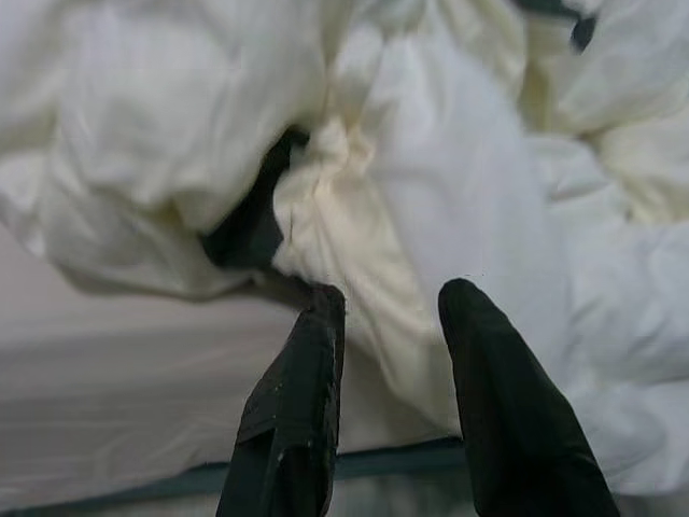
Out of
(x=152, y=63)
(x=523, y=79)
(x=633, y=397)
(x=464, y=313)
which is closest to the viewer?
(x=464, y=313)

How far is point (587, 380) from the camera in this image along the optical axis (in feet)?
0.57

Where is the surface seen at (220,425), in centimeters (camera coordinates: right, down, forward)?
(-7.7, 10.0, 25.7)

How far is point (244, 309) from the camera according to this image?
0.22m

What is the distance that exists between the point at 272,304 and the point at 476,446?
0.522 feet

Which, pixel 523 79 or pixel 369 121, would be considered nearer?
pixel 369 121

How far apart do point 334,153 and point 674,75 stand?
187 millimetres

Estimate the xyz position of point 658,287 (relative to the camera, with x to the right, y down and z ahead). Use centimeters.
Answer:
(13.8, 1.3, 19.3)

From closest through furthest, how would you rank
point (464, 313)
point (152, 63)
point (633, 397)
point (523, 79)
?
point (464, 313), point (152, 63), point (633, 397), point (523, 79)

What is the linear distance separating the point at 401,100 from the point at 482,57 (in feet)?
0.24

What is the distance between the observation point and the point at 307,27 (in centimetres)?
15.2

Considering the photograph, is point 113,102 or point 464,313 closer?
point 464,313

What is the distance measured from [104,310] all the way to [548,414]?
0.693ft

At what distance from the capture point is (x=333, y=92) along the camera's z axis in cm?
16.9

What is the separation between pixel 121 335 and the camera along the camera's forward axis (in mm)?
216

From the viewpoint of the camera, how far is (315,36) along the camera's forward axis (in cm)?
15.5

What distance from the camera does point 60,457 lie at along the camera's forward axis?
0.27 metres

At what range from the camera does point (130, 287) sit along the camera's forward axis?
0.21 meters

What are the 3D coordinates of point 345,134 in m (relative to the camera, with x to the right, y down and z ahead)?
(-0.002, -0.051, 0.179)

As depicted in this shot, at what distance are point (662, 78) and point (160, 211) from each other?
0.827ft

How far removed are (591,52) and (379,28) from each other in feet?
0.40

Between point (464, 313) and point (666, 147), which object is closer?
point (464, 313)

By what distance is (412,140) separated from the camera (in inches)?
5.88
